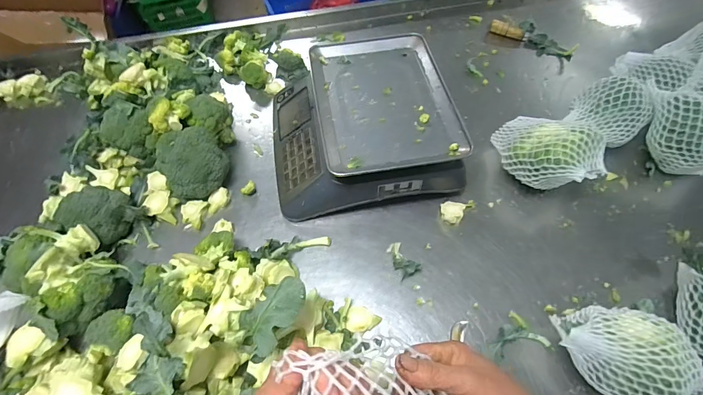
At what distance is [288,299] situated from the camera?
16.80 inches

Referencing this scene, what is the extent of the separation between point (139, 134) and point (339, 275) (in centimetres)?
43.6

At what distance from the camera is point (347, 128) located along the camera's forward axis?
0.614m

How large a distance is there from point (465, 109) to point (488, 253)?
32.8 centimetres

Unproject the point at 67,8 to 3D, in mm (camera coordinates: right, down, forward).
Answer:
(-1244, -825, 1551)

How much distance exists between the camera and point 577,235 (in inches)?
23.73

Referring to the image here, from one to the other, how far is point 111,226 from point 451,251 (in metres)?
0.578

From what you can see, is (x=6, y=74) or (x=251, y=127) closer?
(x=251, y=127)

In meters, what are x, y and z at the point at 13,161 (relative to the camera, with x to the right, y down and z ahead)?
(-0.715, -0.076, 0.750)

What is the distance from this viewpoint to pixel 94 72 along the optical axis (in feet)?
2.376

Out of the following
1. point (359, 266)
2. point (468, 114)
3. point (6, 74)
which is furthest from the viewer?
point (6, 74)

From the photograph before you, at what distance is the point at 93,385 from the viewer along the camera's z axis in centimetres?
41.6

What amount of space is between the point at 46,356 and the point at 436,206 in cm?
63.3

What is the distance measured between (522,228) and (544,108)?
11.43 inches

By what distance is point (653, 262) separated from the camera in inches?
22.66

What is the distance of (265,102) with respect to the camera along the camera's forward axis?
0.802 meters

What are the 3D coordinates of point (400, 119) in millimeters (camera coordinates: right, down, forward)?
(86, -138, 624)

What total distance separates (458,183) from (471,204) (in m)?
0.044

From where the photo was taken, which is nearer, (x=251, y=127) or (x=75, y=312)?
(x=75, y=312)

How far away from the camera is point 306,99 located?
696 mm

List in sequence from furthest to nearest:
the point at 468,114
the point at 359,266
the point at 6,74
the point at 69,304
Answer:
1. the point at 6,74
2. the point at 468,114
3. the point at 359,266
4. the point at 69,304

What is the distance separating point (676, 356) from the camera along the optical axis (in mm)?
404
